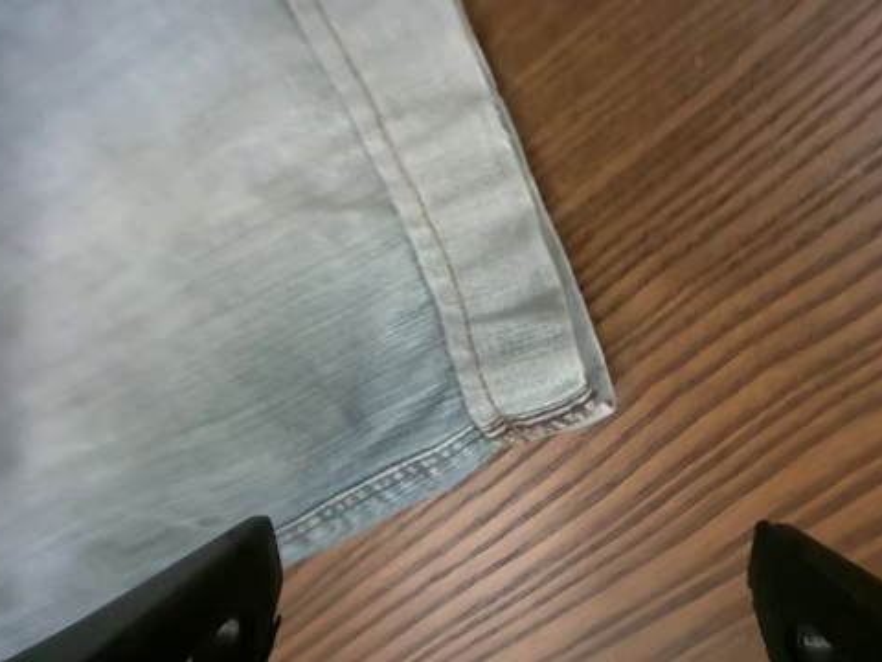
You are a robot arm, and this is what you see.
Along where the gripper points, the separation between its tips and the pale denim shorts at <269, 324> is 77 mm.
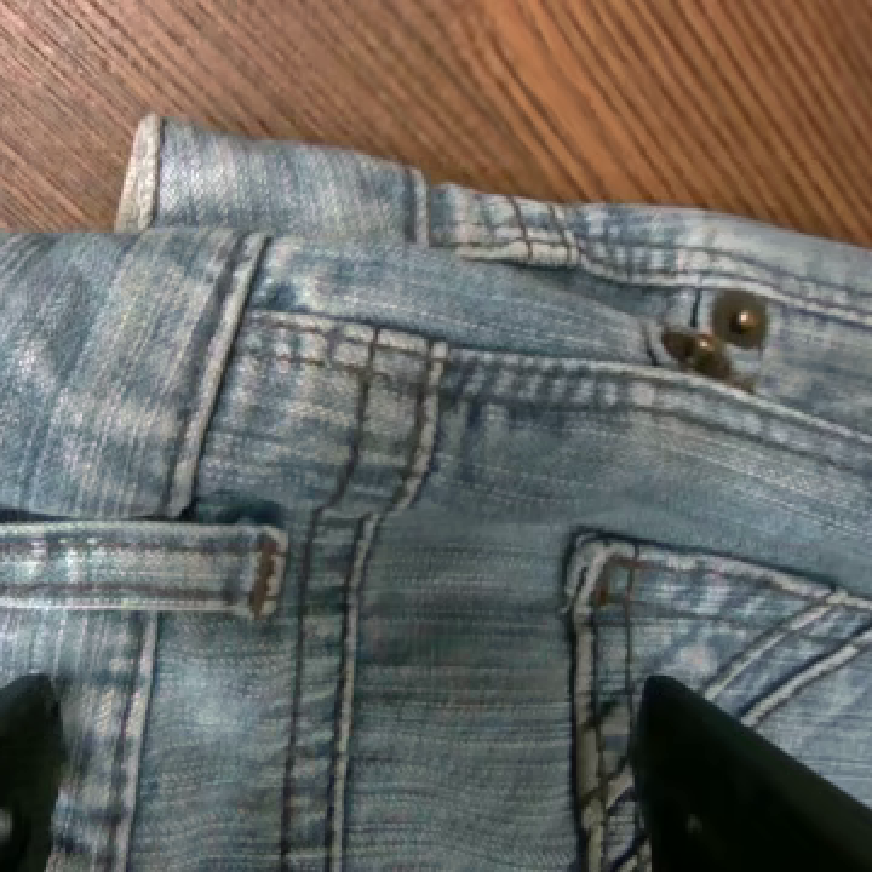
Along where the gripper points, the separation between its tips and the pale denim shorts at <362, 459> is 17 mm.
